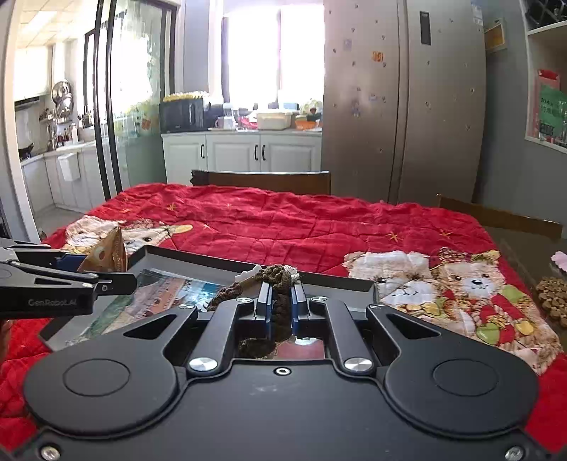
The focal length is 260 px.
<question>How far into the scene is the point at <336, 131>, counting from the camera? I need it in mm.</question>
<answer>About 1304 mm</answer>
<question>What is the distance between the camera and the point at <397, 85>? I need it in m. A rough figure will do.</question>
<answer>About 1.12 m</answer>
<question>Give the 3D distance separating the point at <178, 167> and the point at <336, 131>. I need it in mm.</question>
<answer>About 1385 mm</answer>
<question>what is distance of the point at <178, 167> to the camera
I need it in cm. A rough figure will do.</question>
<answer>About 207 cm</answer>
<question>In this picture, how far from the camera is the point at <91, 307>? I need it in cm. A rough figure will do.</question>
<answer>About 13 cm</answer>
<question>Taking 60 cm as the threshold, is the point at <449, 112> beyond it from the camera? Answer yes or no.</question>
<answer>Yes</answer>
